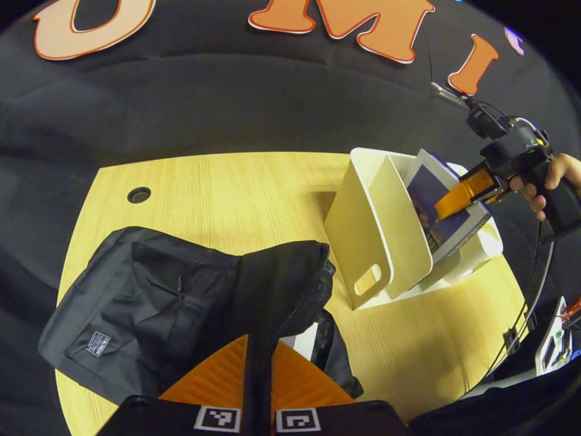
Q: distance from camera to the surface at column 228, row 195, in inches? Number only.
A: 20.4
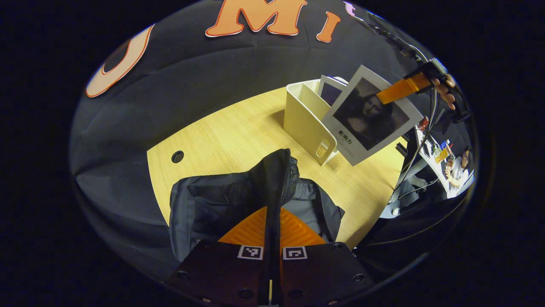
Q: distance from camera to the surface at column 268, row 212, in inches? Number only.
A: 4.7
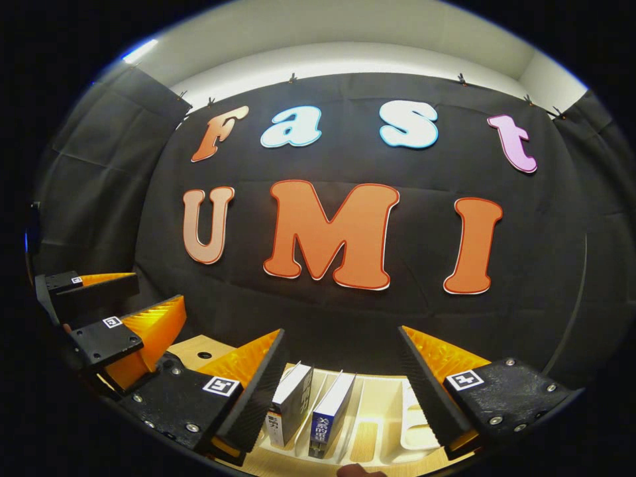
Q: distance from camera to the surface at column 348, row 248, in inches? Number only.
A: 21.2
